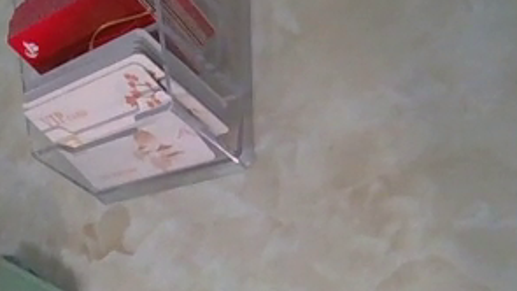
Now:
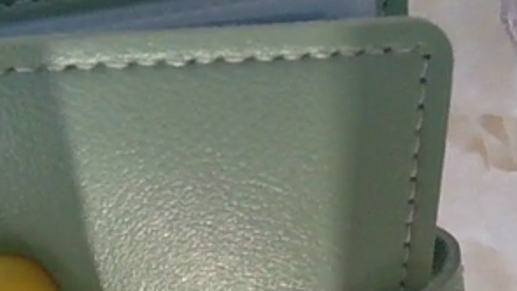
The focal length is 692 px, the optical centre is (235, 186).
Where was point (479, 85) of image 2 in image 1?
[80, 206]
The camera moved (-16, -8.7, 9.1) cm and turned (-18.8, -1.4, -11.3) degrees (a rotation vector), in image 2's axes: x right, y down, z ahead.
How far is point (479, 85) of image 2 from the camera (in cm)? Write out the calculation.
Match in image 1: (80, 206)
Lens distortion: small
With the camera's turn undone = (80, 206) rotated by (18.8, 1.4, 11.3) degrees = (112, -57)
Shift in x = 112 - 479 = -367 px
Pixels from centre = 112 - 235 = -123 px
Depth = (focal length * move right - pixels from centre * move ahead) / shift = (692 * (-16) - (-123) * 9.1) / (-367) = (-11072 - (-1119.3)) / (-367) = -9952.7 / (-367) = 27.1 cm
